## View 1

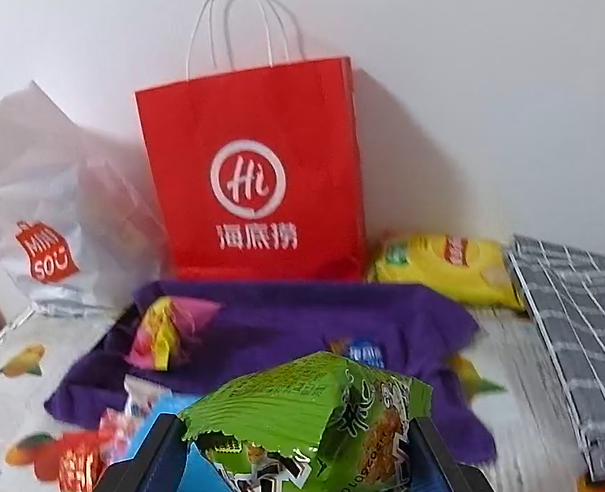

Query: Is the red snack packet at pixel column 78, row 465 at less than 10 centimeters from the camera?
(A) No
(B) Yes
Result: A
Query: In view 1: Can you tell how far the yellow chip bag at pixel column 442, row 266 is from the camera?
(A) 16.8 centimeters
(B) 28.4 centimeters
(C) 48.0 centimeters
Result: C
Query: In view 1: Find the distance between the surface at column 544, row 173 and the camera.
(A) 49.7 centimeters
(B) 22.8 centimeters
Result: A
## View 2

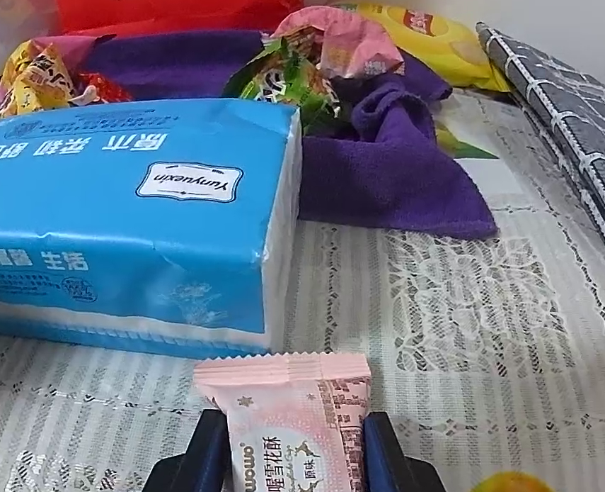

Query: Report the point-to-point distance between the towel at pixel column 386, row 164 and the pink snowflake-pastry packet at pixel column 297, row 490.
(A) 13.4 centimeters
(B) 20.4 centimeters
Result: A
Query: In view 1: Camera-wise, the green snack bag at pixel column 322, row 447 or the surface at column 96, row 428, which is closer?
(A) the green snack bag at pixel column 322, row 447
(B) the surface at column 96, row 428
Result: A
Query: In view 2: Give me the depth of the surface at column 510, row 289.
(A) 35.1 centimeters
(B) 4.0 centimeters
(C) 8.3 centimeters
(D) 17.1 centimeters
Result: D
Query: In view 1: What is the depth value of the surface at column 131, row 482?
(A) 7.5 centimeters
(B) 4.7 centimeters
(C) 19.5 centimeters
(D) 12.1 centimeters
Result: A
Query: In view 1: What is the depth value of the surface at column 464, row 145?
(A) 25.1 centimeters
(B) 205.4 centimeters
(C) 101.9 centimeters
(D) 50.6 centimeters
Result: D
